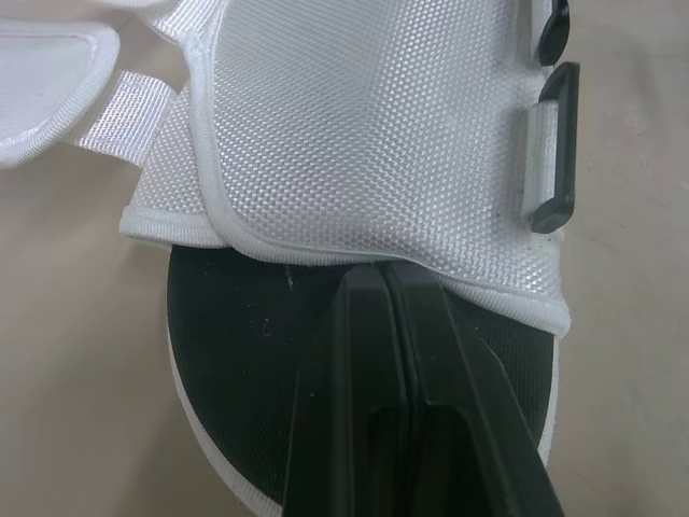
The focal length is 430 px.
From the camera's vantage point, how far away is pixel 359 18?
11.3cm

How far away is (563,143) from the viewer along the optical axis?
9.2 cm

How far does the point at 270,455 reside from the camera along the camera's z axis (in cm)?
8.5

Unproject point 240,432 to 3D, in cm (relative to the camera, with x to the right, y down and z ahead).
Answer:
(-2.2, 3.7, 8.9)

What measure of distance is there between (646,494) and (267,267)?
0.09 metres

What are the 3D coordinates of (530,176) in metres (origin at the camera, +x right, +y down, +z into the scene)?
(0.042, -0.019, 0.095)

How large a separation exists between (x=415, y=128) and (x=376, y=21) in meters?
0.04

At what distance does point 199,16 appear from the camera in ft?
0.42

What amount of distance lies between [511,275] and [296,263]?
0.152 ft

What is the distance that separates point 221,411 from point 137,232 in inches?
2.04

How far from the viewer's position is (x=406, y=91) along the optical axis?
0.10 m

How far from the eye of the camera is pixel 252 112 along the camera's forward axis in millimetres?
110

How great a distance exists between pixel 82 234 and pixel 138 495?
0.09 m

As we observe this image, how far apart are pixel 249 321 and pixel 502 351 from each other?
0.184 ft

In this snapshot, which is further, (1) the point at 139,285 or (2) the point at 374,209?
(1) the point at 139,285

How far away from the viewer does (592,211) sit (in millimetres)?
125

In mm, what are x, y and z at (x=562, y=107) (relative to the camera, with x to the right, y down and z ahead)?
(50, -35, 96)

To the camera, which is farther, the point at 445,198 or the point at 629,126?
the point at 629,126

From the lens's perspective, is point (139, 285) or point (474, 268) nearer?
point (474, 268)

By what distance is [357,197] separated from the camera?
0.09 metres

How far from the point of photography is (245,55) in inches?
4.68
